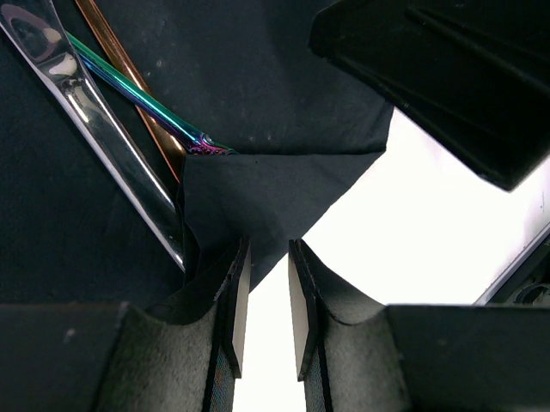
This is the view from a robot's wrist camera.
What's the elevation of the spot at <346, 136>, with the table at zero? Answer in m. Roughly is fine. 0.00
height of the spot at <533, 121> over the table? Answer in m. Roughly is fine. 0.09
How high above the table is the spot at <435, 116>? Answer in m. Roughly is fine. 0.07
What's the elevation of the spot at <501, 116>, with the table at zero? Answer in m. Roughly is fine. 0.09
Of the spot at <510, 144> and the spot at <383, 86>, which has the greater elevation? spot at <510, 144>
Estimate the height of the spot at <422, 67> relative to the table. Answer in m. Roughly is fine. 0.07
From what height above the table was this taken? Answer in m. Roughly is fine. 0.14
